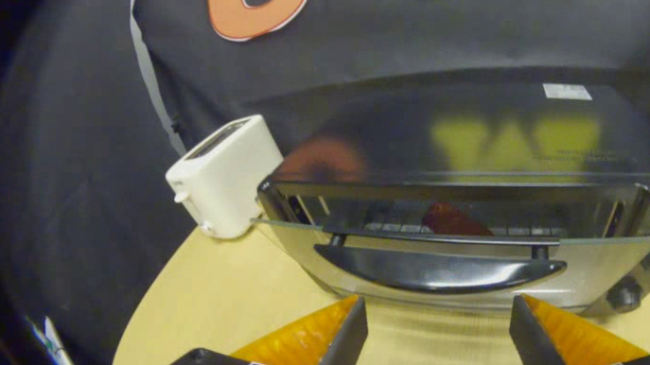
Along the camera's viewing axis, the point at x=638, y=344 is 129 mm out.
Of the wooden table at x=217, y=293 and the black toaster oven at x=482, y=161, nearest the camera position is the black toaster oven.
Seen from the camera, of the point at x=483, y=232 and the white pop-up toaster at x=224, y=175 the further one is the white pop-up toaster at x=224, y=175.
The 3D distance between the wooden table at x=217, y=293 and the white pop-up toaster at x=224, y=175 comes to 216 mm.
The camera sees the point at x=349, y=327 at a depth of 123 mm.
A string stretched from the black toaster oven at x=482, y=161 to the point at x=333, y=23 would measure 482 mm.
Relative to the camera, the point at x=333, y=23 sits at a depth of 513 mm.
